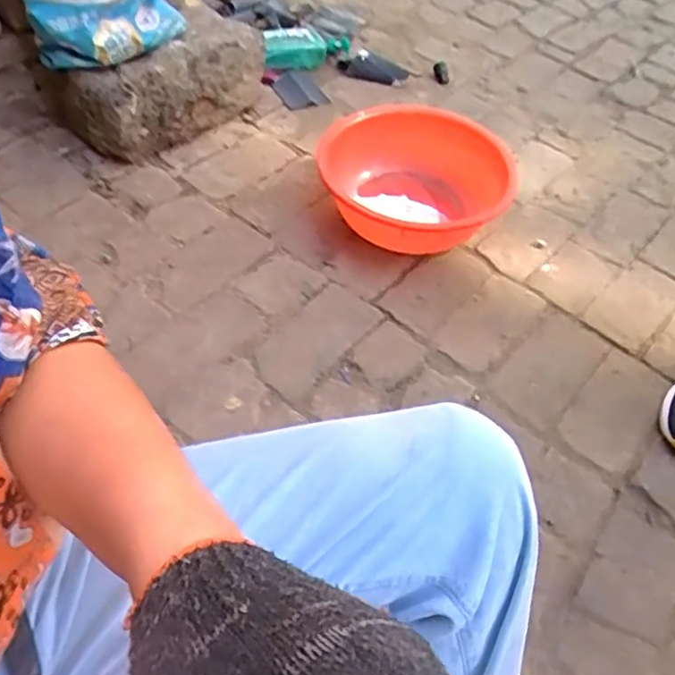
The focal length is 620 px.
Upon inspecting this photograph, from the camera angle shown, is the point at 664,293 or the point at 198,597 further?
the point at 664,293

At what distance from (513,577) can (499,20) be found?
2.286 m

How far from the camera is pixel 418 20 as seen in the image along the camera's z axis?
203.0 cm

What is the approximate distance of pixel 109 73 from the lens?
1.144m

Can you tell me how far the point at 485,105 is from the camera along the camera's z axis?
1.654 meters

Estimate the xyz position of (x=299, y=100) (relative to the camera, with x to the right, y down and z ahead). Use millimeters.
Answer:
(-96, -592, 1560)

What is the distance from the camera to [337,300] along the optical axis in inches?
42.89

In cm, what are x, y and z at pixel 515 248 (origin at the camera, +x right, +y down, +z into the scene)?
(35.3, -17.7, 123.5)

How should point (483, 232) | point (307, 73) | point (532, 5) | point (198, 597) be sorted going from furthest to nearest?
point (532, 5) > point (307, 73) > point (483, 232) > point (198, 597)

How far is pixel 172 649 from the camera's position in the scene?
0.168 meters

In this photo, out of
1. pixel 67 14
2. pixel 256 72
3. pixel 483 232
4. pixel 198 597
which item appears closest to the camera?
pixel 198 597

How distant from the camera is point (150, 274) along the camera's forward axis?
1.089m

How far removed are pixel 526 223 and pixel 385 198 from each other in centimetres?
29.7

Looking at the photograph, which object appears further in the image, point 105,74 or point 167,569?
point 105,74

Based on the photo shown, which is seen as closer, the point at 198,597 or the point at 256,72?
the point at 198,597

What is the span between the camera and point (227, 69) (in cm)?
132.1

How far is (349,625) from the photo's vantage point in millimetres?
157

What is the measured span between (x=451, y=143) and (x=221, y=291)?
0.559 m

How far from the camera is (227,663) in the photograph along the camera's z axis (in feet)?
0.514

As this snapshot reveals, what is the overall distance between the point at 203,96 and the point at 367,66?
21.33 inches

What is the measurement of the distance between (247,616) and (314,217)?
43.06 inches

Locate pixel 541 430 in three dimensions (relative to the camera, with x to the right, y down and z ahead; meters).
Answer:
(0.320, 0.146, 0.970)

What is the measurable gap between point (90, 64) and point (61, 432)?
3.437ft
